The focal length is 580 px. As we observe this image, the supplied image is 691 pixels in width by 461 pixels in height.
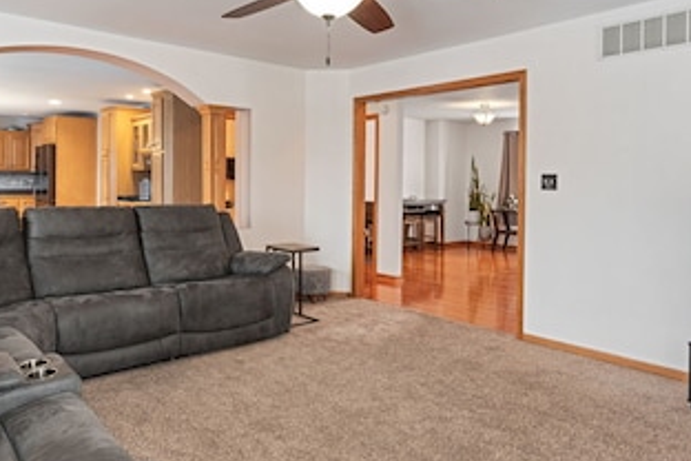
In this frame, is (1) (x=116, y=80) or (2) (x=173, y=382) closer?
(2) (x=173, y=382)

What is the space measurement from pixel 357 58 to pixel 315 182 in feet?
4.61

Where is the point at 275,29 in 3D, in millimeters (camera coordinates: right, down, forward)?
(-550, -1569, 4355)

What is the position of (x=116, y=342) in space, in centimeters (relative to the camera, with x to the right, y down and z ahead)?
(-141, 66, 358)

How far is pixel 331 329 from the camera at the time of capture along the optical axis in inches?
188

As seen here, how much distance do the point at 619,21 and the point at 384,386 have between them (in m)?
2.84

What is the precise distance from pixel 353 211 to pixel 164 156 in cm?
269

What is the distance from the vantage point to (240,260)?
4563mm

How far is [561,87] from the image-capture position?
422 centimetres

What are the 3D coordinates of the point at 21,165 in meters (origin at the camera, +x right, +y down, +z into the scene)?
(-5.69, -1.17, 9.89)

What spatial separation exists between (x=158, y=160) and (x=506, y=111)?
5.35m

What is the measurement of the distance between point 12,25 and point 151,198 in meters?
4.27

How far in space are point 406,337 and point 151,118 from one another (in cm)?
518

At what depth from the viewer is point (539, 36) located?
4305mm

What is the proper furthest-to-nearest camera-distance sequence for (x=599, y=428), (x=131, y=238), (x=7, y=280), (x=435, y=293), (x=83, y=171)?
1. (x=83, y=171)
2. (x=435, y=293)
3. (x=131, y=238)
4. (x=7, y=280)
5. (x=599, y=428)

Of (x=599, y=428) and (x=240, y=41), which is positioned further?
(x=240, y=41)

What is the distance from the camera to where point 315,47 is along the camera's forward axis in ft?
16.2

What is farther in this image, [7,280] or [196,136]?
[196,136]

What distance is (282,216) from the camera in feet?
19.6

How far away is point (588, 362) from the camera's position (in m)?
4.07

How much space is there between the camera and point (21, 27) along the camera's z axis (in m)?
4.04

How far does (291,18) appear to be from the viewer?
4.04 m

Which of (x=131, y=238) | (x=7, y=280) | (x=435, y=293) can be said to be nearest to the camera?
(x=7, y=280)
